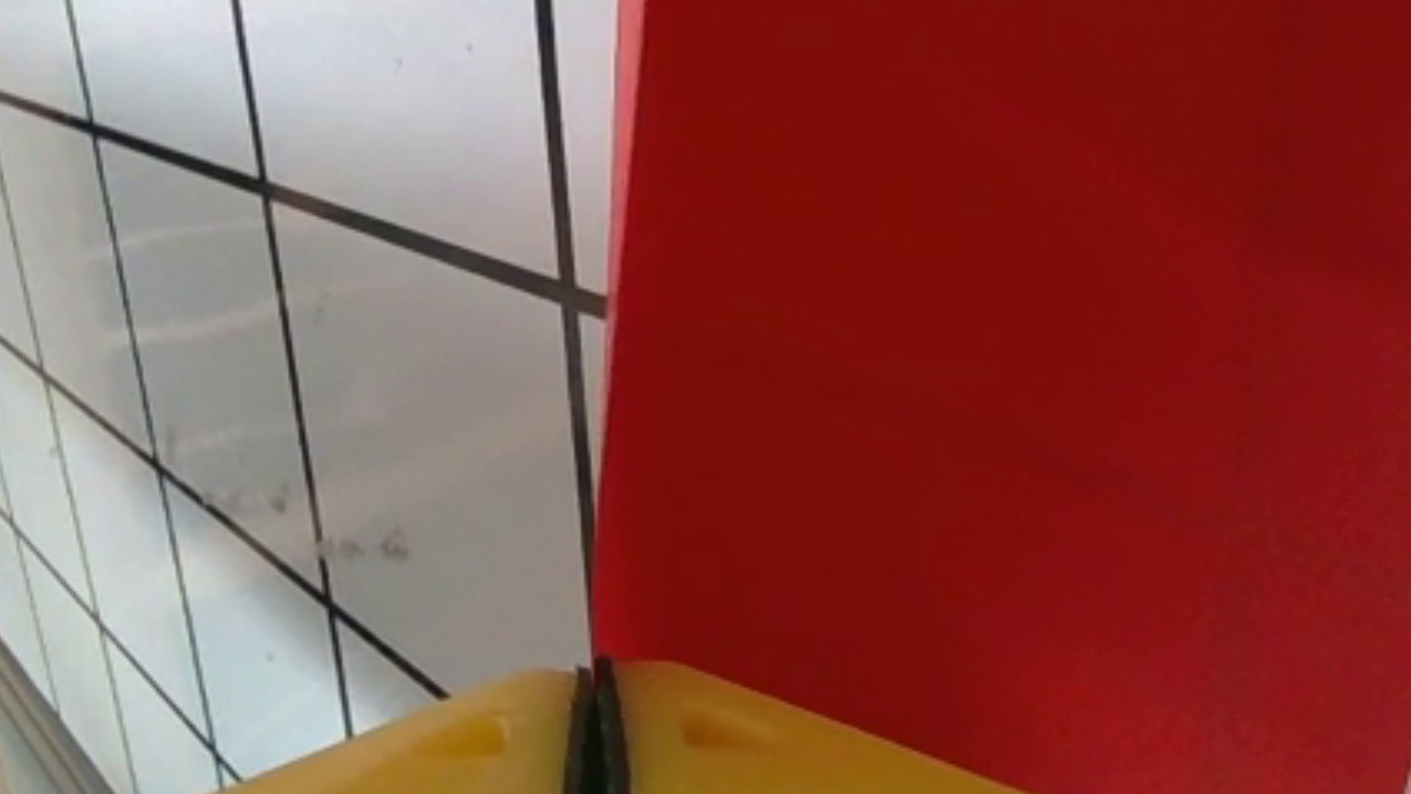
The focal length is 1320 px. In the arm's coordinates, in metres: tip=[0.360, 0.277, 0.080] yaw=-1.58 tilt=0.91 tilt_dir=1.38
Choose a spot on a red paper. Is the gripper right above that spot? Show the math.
Red paper: at (1067, 101)
Spot straight below the gripper: (1095, 454)
Error right in the image ≈ -0.006 m
Error up in the image ≈ 0.035 m
Image right, in the arm's axes = (cos(yaw), sin(yaw)) = (cos(-1.58), sin(-1.58)) = (-0.009, -1.000)
Image up, in the arm's axes = (-sin(yaw), cos(yaw)) = (1.000, -0.009)
Move = error right × image right + error up × image up = -0.006 × (-0.009, -1.000) + 0.035 × (1.000, -0.009) = (0.035, 0.006) m
New position = tip + move = (0.360, 0.277) + (0.035, 0.006) = (0.395, 0.283) m
Distance to move = √(0.035² + 0.006²) = 0.036 m
Lined up (within 0.02 m)? 0.036 ≥ 0.02, so no
